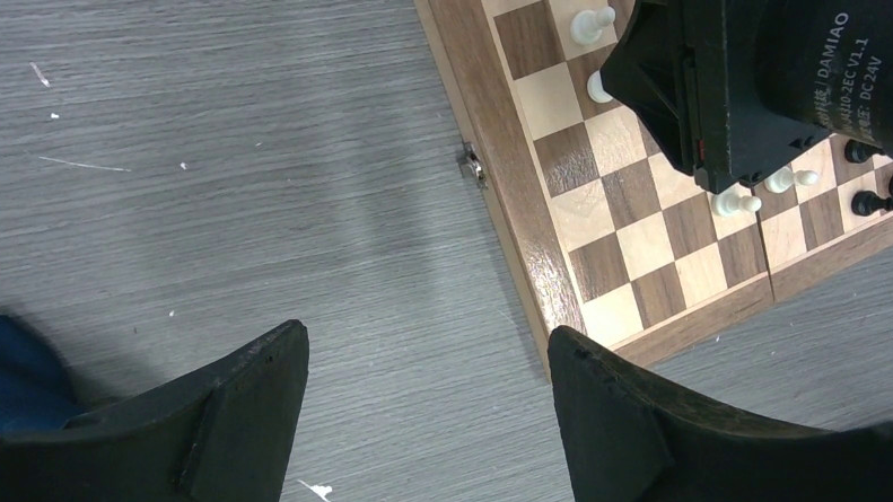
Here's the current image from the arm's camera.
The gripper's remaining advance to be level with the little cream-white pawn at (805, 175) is 0.12 m.
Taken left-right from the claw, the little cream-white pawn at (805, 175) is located 0.20 m right.
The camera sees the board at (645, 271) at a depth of 0.27 m.
